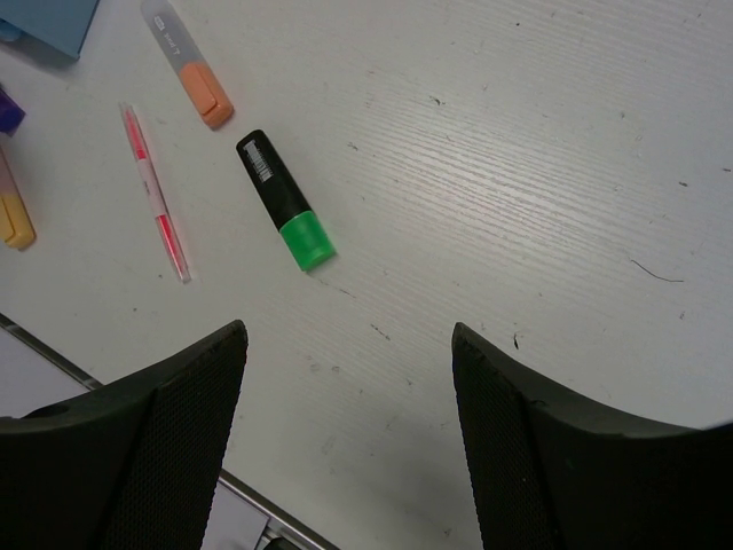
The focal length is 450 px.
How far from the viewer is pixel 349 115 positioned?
303mm

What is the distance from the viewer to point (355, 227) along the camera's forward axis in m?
0.299

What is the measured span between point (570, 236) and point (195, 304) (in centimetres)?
26.1

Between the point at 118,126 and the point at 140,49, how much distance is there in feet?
0.208

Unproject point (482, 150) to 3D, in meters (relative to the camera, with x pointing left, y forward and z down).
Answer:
(-0.072, 0.278, -0.082)

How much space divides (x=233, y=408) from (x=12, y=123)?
409mm

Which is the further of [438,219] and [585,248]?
[438,219]

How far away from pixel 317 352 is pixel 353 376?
2.9cm

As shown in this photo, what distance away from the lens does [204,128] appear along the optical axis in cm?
33.5

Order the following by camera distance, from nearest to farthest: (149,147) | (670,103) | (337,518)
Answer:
(670,103)
(337,518)
(149,147)

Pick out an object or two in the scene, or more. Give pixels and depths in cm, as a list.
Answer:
- grey-and-orange marker (189,63): 32.3 cm
- highlighter (286,201): 29.8 cm

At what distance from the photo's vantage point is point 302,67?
1.030ft

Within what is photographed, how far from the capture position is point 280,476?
12.18 inches

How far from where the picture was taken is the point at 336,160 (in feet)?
1.000

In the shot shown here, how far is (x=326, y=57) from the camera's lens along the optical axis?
309 mm

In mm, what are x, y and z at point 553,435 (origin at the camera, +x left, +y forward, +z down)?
(-29, 69, 24)

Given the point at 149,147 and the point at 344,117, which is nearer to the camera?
the point at 344,117

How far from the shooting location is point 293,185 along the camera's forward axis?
11.90 inches
